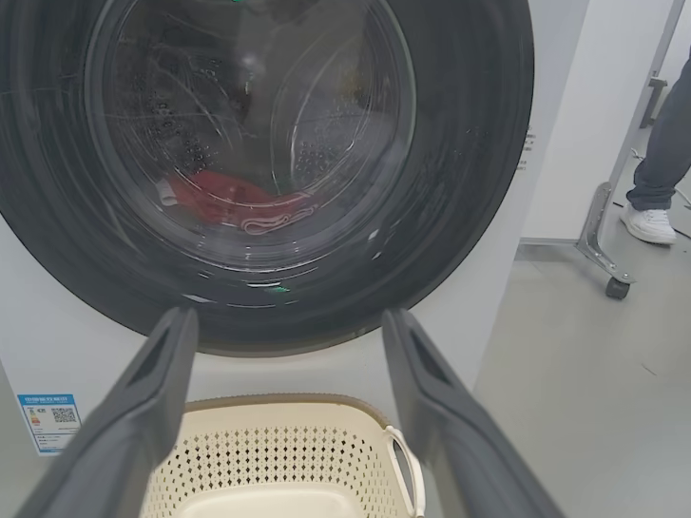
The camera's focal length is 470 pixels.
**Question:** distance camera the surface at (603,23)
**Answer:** approx. 977 mm

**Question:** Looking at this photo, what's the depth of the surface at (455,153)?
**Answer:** approx. 427 mm

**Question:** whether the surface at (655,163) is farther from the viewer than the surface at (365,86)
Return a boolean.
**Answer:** true

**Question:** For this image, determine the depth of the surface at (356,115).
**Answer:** approx. 460 mm

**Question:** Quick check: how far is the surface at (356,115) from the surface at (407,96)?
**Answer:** approx. 54 mm

